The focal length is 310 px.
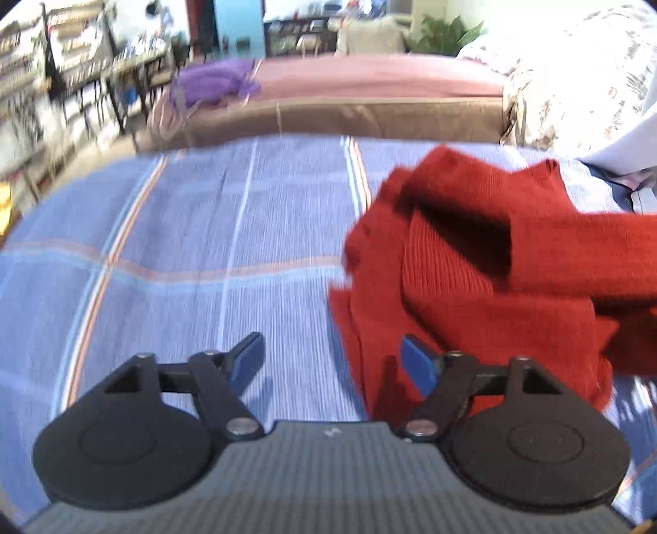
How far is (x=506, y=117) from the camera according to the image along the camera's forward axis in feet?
2.74

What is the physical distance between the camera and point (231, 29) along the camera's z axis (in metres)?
3.24

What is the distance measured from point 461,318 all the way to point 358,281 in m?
0.10

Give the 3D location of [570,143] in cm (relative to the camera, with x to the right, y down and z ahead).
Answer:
(69.6, -35.1, 62.2)

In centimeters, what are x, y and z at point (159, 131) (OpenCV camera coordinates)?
(-51.8, -40.3, 74.8)

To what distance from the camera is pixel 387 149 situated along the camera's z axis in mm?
477

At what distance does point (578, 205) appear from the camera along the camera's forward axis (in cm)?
38.0

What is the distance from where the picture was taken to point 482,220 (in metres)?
0.26

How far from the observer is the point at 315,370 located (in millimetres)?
249

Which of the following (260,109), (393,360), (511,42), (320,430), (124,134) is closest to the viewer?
(320,430)

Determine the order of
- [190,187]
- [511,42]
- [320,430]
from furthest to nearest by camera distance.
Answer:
[511,42]
[190,187]
[320,430]

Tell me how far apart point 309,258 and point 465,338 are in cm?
18.8

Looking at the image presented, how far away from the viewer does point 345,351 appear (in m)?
0.24

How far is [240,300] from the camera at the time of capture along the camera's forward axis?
11.74 inches

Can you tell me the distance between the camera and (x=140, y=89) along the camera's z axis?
226.0cm

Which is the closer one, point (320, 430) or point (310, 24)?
point (320, 430)

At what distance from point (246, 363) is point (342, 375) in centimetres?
14.8

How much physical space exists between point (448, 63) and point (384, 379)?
4.405 feet

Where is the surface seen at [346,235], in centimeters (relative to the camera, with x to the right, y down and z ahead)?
(1.6, -3.1, 31.9)

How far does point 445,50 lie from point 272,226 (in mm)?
1974

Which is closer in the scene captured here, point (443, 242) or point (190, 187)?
point (443, 242)

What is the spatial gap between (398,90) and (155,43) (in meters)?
3.20
